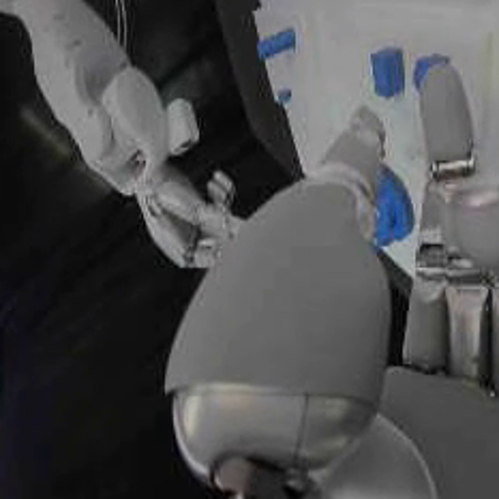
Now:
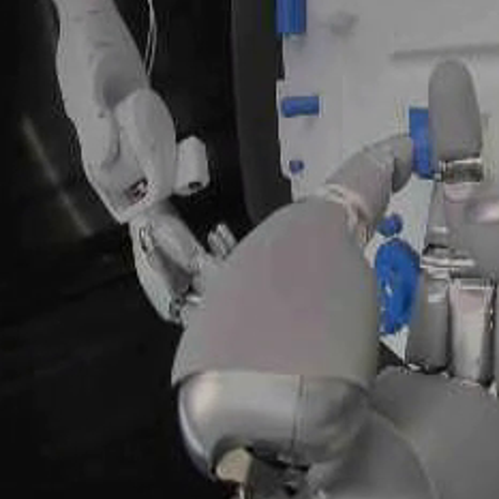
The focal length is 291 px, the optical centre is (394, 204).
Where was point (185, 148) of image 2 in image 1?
[172, 113]
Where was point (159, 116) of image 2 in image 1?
[143, 91]
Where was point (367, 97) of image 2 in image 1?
[337, 29]
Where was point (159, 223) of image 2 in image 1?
[161, 190]
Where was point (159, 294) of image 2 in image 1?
[173, 248]
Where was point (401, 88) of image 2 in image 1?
[370, 28]
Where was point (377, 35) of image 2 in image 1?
out of view
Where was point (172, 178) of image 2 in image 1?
[165, 143]
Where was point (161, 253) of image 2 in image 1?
[168, 214]
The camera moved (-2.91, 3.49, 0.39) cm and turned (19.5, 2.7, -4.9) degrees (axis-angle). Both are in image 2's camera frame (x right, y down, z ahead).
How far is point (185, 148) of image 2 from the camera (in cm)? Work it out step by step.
Match in image 1: (172, 113)
Lens distortion: too large to triangulate
Depth: about 27.7 cm
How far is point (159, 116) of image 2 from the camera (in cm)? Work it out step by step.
Match in image 1: (143, 91)
Lens distortion: too large to triangulate
Depth: about 24.7 cm
